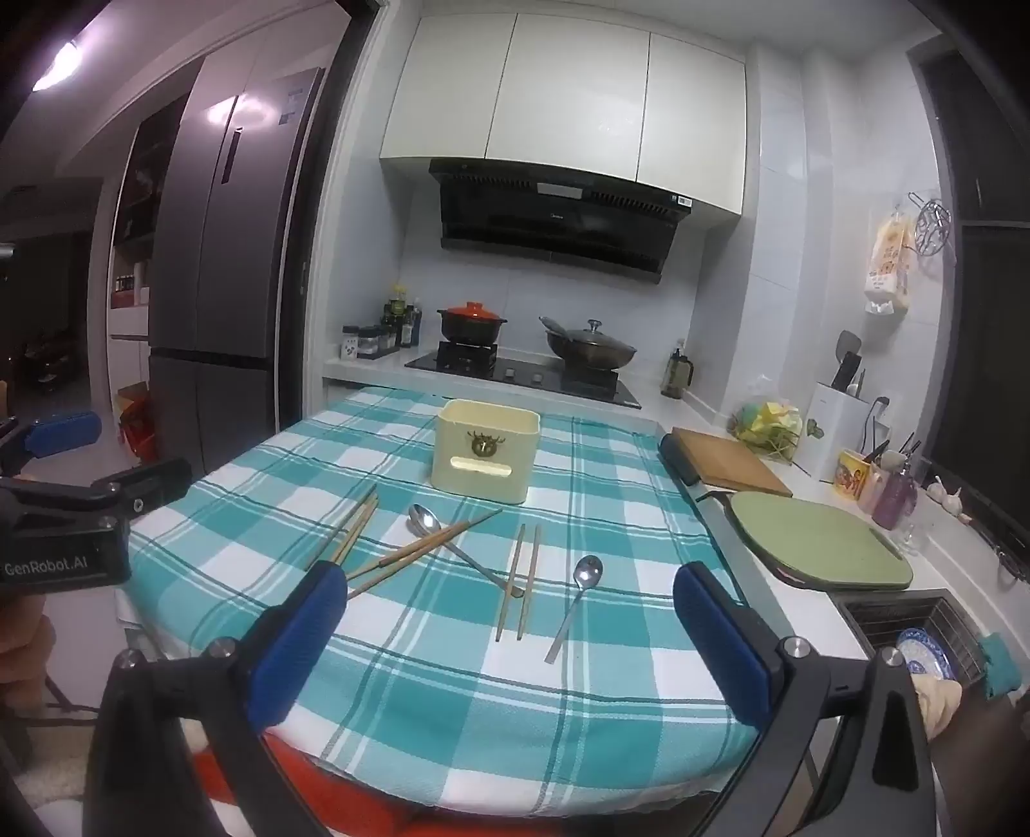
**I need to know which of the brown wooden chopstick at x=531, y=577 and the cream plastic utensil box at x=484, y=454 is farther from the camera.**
The cream plastic utensil box

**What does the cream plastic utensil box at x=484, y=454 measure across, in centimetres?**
15.7 cm

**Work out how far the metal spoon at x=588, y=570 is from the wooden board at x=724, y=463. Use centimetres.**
46.7 cm

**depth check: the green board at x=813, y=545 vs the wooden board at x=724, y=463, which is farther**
The wooden board

